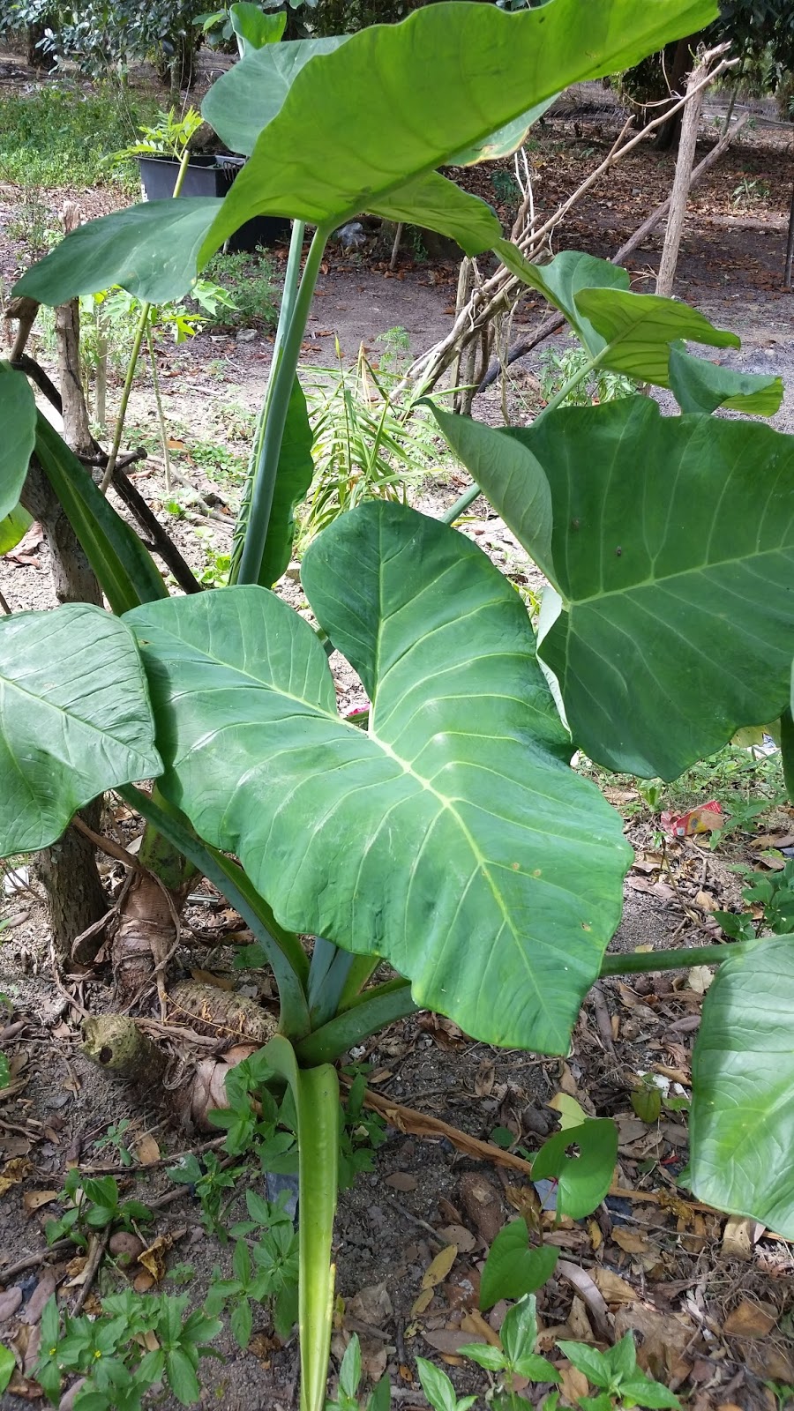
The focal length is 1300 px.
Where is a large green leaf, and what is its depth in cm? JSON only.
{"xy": [406, 787], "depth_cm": 125.5}
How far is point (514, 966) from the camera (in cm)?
112.8
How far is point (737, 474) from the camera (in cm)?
143.1
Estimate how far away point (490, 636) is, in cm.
138.0
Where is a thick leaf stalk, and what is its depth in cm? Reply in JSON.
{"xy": [277, 418], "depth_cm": 149.1}
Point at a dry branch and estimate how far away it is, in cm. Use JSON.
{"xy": [533, 249], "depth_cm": 304.6}
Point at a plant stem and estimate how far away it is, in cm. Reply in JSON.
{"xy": [269, 392], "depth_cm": 152.6}
